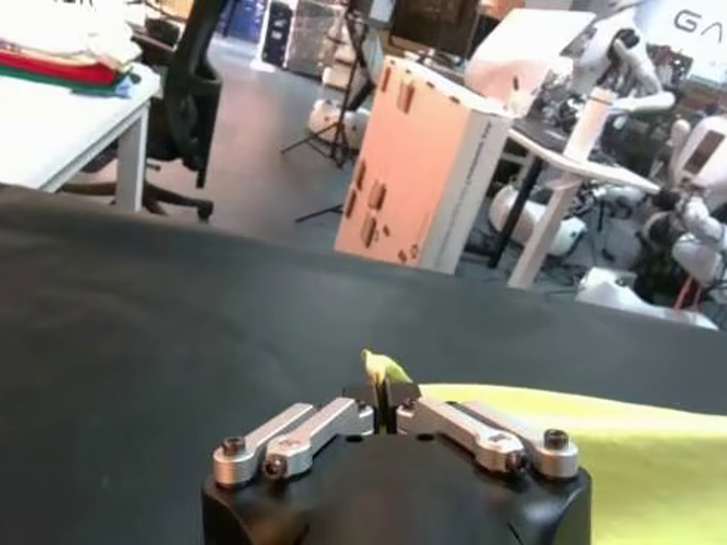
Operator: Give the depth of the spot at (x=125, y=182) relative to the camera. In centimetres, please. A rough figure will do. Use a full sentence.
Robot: The distance between the lens and the spot at (x=125, y=182) is 95 centimetres.
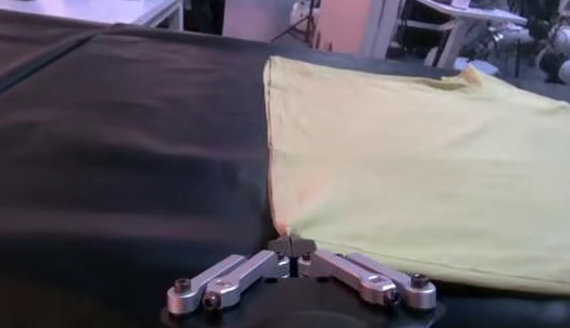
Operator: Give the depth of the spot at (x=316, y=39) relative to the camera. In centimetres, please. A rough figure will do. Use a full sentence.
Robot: The distance between the lens and the spot at (x=316, y=39) is 194 centimetres.
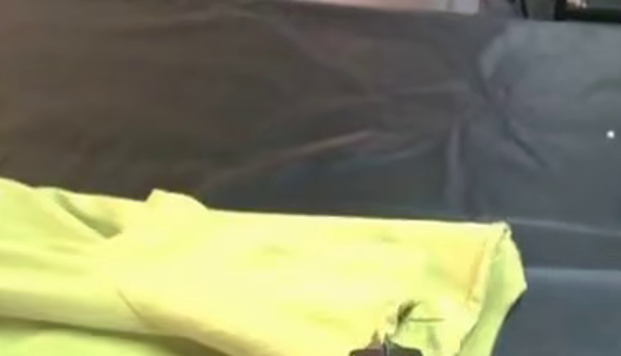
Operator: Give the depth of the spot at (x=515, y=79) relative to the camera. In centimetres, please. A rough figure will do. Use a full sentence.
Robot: The distance between the lens and the spot at (x=515, y=79) is 44 centimetres.
